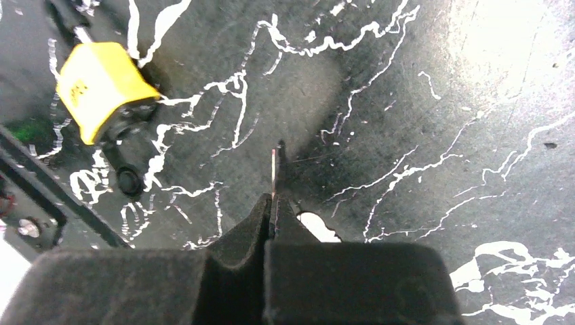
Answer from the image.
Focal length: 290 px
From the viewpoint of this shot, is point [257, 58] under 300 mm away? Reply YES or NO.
YES.
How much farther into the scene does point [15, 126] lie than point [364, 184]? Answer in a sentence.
Taking point [364, 184] as the reference, point [15, 126] is farther away by 78 mm.
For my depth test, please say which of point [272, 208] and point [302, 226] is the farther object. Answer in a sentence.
Of the two, point [272, 208] and point [302, 226], the farther is point [272, 208].
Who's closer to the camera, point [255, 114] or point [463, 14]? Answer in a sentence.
Of point [255, 114] and point [463, 14], the one in front from the camera's view is point [463, 14].
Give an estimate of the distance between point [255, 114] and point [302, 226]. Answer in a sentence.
From point [255, 114] to point [302, 226] it is 72 mm.
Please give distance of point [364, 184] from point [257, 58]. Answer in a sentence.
The estimated distance from point [257, 58] to point [364, 184] is 79 mm.
